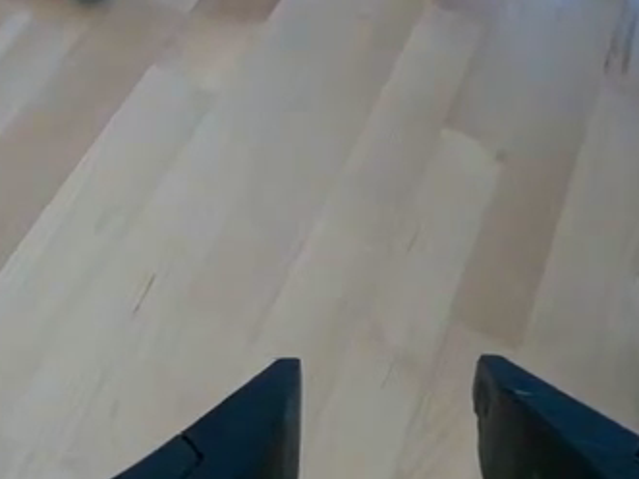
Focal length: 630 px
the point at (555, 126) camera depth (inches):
17.5
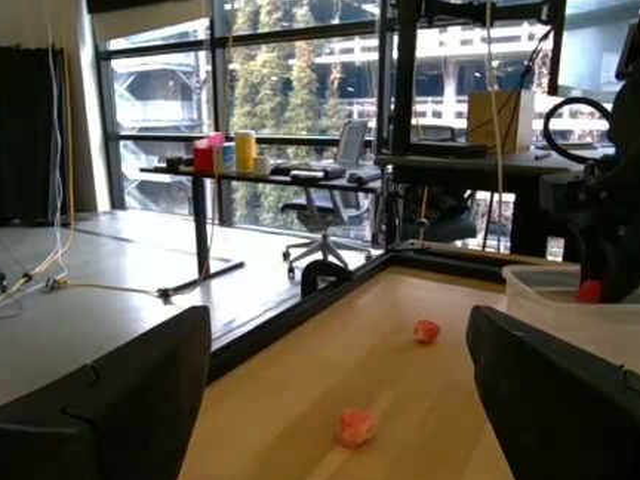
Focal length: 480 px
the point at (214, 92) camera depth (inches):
150.9
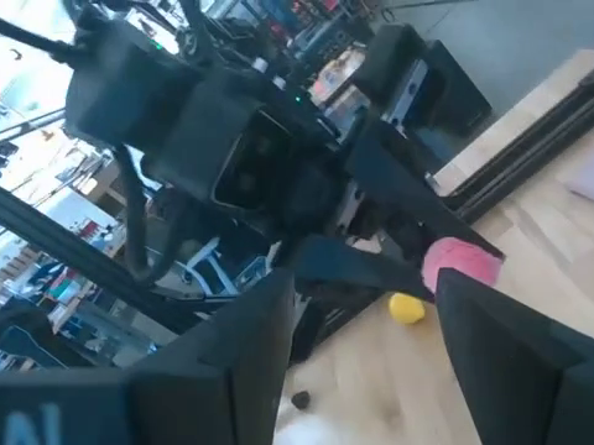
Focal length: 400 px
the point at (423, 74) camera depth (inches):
8.0
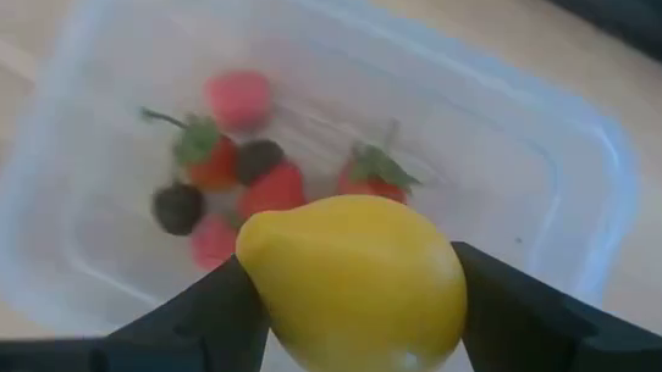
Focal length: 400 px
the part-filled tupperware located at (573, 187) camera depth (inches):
7.7
